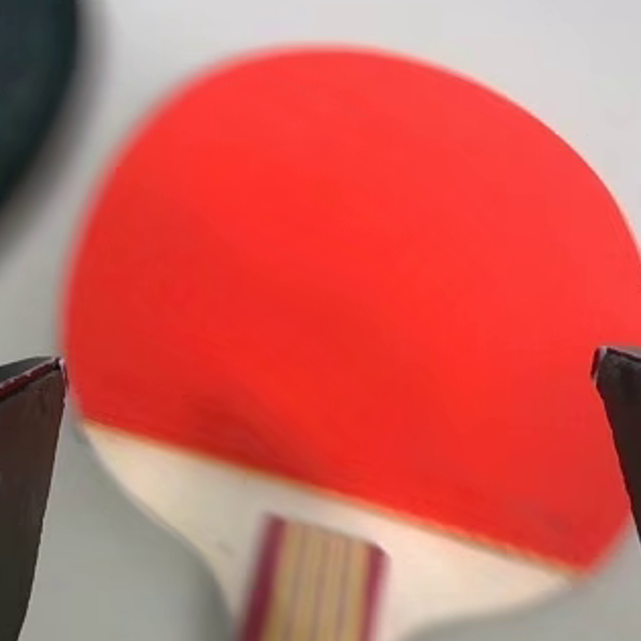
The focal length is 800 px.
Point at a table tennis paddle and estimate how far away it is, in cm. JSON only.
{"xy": [324, 444], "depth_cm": 17.1}
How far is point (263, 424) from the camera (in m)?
0.172
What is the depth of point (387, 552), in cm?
16.4
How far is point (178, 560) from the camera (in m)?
0.163
